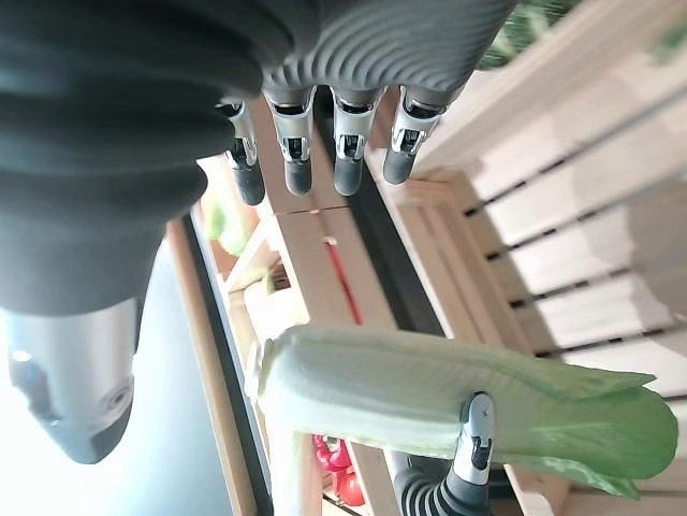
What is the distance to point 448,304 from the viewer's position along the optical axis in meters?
0.475

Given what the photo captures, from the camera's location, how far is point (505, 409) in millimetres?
246

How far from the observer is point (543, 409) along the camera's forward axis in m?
0.255

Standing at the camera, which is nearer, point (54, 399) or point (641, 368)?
point (54, 399)

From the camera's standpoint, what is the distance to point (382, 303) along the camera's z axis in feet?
1.613

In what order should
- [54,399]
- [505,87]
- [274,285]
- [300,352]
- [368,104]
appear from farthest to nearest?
[274,285]
[505,87]
[300,352]
[368,104]
[54,399]

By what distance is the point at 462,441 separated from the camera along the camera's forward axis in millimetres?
231

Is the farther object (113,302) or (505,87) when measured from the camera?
(505,87)

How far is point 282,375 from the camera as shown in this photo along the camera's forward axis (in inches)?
8.64

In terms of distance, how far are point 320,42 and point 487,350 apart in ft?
0.809

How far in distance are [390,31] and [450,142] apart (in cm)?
41.6

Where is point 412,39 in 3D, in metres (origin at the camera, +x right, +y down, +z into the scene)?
(0.017, -0.047, 0.068)

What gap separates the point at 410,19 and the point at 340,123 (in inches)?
3.18

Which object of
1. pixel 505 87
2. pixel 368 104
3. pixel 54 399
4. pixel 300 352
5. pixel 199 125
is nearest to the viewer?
pixel 199 125

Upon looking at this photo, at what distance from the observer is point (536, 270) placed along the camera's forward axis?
0.509 meters

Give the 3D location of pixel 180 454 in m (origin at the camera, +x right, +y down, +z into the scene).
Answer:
(-0.423, 0.522, 0.998)

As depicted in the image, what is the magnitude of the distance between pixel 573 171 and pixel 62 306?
57.2 centimetres

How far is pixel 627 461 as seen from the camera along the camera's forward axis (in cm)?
25.9

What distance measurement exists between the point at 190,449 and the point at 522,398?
102.3cm

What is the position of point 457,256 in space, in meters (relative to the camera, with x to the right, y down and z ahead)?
(0.213, -0.030, 0.549)

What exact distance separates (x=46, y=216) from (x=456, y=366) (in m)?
0.250

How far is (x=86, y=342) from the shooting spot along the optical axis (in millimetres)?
74

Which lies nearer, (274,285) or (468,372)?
(468,372)
